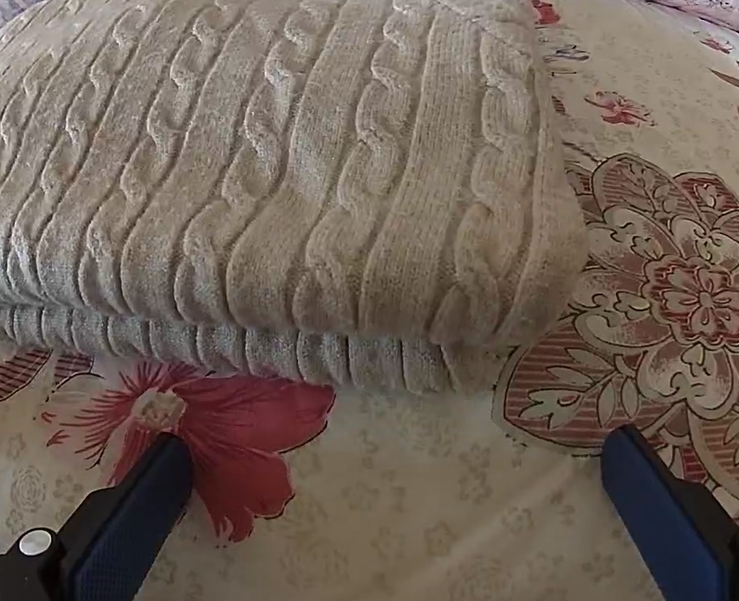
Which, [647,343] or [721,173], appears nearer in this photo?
[647,343]

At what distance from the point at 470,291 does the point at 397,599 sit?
6.5 cm

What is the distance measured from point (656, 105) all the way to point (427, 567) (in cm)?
20.3

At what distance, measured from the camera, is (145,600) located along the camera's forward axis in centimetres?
8.7

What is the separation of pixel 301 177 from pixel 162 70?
5.8 centimetres

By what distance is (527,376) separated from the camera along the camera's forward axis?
11.7 centimetres

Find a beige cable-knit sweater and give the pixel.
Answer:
[238,160]

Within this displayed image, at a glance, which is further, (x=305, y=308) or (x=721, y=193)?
(x=721, y=193)

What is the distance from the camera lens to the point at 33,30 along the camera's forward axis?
149mm

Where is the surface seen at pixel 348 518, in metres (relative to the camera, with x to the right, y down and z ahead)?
(-0.005, 0.047, 0.100)

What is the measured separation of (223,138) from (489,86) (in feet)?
0.214

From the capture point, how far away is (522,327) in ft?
0.288

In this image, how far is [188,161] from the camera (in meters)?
0.109

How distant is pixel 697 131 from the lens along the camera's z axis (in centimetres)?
16.9

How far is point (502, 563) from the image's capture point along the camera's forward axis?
0.092 metres

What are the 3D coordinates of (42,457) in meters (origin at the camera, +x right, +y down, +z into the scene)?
(-0.091, 0.043, 0.109)

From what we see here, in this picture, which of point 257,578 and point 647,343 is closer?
point 257,578

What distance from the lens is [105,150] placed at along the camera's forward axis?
0.112m
